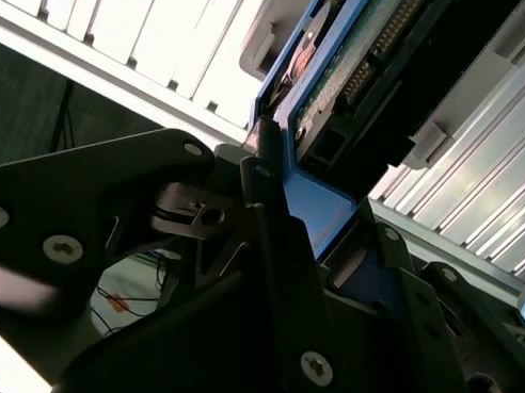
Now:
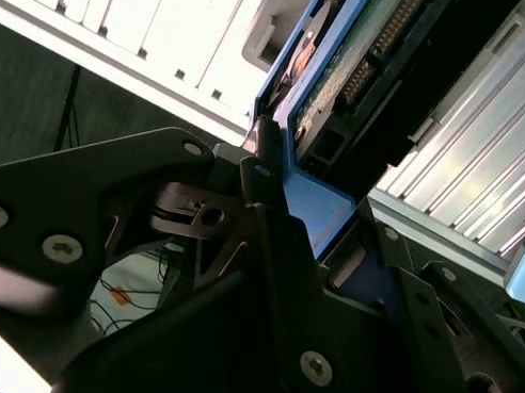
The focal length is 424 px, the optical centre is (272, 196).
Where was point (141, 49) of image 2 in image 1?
[130, 58]
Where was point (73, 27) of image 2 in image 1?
[56, 34]
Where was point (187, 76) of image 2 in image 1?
[180, 87]
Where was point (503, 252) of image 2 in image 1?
[517, 272]
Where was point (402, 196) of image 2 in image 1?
[411, 214]
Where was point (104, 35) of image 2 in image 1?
[90, 44]
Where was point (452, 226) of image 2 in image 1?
[464, 245]
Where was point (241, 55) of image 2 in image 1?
[239, 65]
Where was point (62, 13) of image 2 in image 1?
[44, 20]
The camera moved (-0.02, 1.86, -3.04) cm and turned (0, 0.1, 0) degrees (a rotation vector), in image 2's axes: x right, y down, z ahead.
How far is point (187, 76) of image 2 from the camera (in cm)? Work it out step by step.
In image 1: (180, 87)
Lens distortion: small
With the camera's turn undone = (180, 87) rotated by (0, -0.1, 0) degrees = (179, 87)
Parallax in y = 87 - 76 = 11 px
Pixels from centre = 87 - 196 = -109 px
Depth = (focal length * move down - pixels from centre * move ahead) / parallax = (424 * 1.86 - (-109) * (-3.04)) / 11 = (788.64 - 331.36) / 11 = 457.28 / 11 = 41.6 cm
